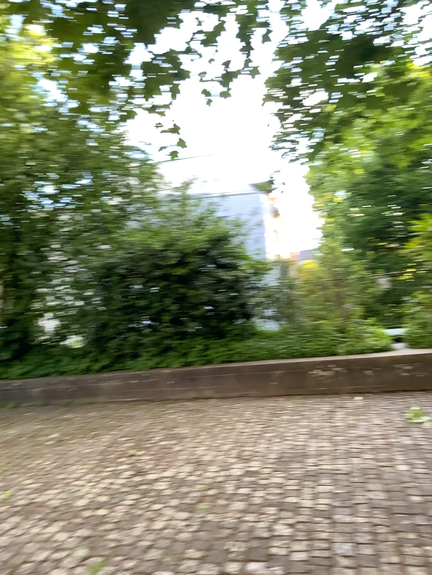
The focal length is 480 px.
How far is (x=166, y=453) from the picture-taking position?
3828mm

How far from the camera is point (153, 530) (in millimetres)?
2619

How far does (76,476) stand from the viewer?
11.3ft

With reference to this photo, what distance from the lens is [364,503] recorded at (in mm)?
2736

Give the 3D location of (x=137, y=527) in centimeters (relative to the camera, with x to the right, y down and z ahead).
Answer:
(-43, 137, 266)

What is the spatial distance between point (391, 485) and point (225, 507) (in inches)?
40.3

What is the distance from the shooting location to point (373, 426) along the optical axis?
4.08 m

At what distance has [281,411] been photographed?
16.3ft

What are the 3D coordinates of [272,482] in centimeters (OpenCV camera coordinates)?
(37, 130, 310)

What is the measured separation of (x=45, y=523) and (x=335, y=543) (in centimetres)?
164

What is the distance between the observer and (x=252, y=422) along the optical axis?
459 cm

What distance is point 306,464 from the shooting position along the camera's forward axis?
11.0 feet

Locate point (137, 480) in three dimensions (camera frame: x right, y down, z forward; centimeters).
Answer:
(-53, 137, 330)

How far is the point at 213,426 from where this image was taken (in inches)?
178
